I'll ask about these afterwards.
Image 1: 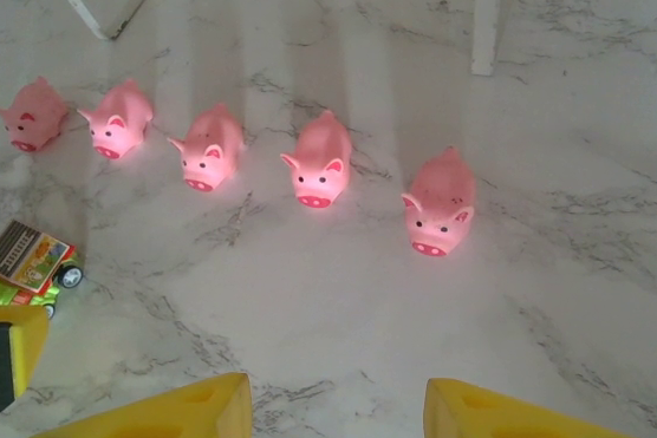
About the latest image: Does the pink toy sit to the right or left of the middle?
right
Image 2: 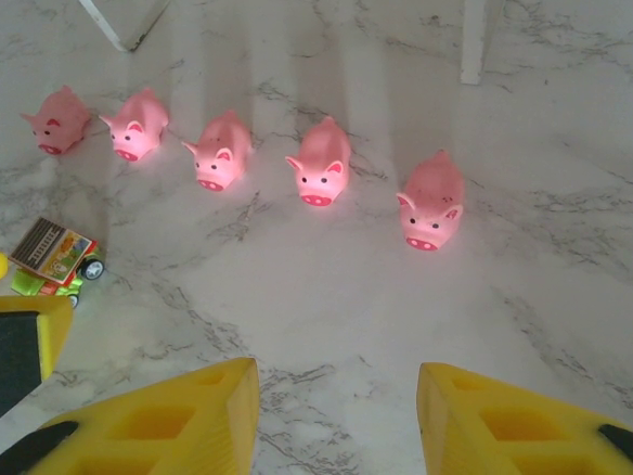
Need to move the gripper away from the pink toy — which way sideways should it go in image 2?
left
